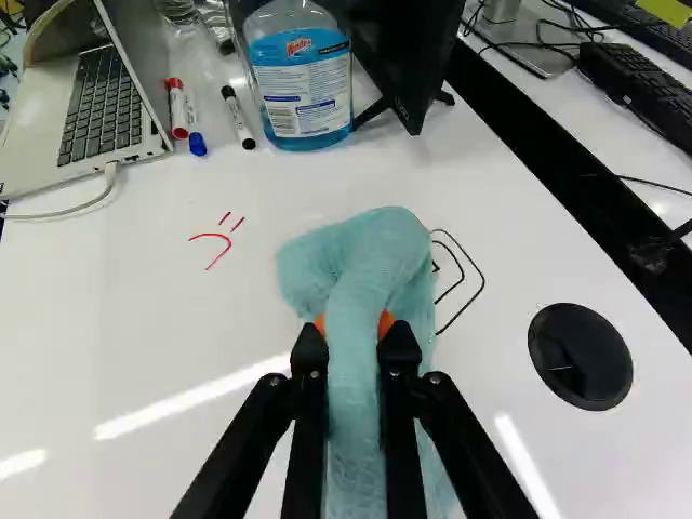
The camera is 0.24 metres above the table.
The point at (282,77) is 0.09 metres above the table.
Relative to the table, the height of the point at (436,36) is 0.12 metres.
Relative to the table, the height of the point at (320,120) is 0.04 metres.
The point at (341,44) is 0.10 metres above the table.
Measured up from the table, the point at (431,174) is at 0.00 metres.
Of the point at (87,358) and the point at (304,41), the point at (304,41) is higher.
